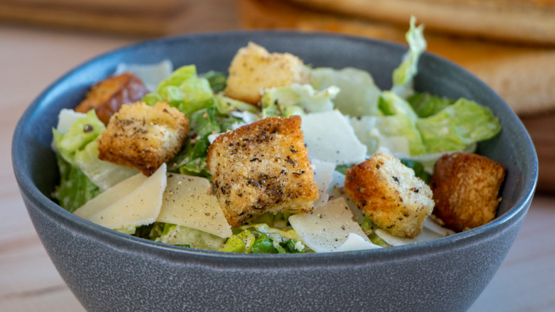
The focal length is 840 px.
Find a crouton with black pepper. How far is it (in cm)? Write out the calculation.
Position in the image: (262, 170)
Edge pixels: (213, 181), (307, 158)
Span in pixels = sqrt((307 - 213)^2 + (181 - 158)^2) = 97 px
Real span ≈ 3.3 cm
Distance = focal length * real span / span in pixels = 840 * 3.3 / 97 = 28.6 cm
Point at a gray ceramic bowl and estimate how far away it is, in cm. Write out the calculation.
Position in the image: (272, 276)
Edge pixels: (24, 199), (525, 210)
Span in pixels = sqrt((525 - 24)^2 + (210 - 199)^2) = 501 px
Real span ≈ 15.3 cm
Distance = focal length * real span / span in pixels = 840 * 15.3 / 501 = 25.7 cm
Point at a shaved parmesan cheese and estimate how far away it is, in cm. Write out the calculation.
Position in the image: (326, 226)
Edge pixels: (293, 229), (360, 225)
Span in pixels = sqrt((360 - 293)^2 + (229 - 225)^2) = 67 px
Real span ≈ 2.2 cm
Distance = focal length * real span / span in pixels = 840 * 2.2 / 67 = 27.6 cm
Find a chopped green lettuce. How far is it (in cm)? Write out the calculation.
Position in the image: (457, 127)
Edge pixels: (422, 136), (496, 118)
Span in pixels = sqrt((496 - 422)^2 + (136 - 118)^2) = 76 px
Real span ≈ 3.2 cm
Distance = focal length * real span / span in pixels = 840 * 3.2 / 76 = 35.4 cm
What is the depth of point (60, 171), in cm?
33.7
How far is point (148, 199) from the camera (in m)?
0.289
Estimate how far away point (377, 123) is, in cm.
35.0
